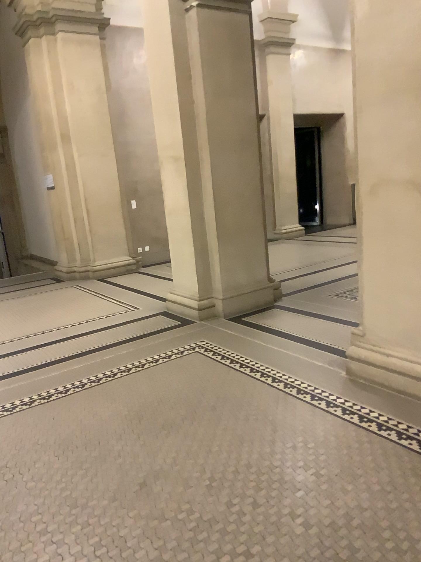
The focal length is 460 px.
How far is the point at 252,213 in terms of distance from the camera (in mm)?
4969

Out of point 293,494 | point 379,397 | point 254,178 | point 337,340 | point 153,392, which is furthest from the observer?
point 254,178

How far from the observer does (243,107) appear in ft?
15.7

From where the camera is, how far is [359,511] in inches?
76.3

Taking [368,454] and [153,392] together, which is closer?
[368,454]

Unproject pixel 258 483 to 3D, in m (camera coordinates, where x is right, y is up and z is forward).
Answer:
(0.23, -0.98, 2.18)

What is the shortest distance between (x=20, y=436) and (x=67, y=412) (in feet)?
1.10

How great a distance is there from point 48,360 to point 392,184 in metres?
3.12

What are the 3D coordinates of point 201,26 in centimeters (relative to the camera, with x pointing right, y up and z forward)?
(-8, 239, 447)

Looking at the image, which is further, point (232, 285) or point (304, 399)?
point (232, 285)

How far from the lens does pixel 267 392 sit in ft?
10.1

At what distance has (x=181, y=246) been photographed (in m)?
5.00

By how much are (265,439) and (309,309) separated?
2442 millimetres

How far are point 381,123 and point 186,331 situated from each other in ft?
8.58

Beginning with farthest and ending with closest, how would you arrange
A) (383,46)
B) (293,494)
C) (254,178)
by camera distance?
(254,178) > (383,46) > (293,494)

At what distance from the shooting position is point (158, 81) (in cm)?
485

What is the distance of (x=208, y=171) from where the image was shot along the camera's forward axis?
4.64 m

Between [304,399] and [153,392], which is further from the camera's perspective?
[153,392]

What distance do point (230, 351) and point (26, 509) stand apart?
208 cm

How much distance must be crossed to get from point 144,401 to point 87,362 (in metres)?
1.03

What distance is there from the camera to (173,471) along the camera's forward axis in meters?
2.32

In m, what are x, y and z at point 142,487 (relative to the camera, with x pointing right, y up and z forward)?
(-0.32, -1.02, 2.22)

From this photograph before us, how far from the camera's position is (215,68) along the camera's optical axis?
4.53 m
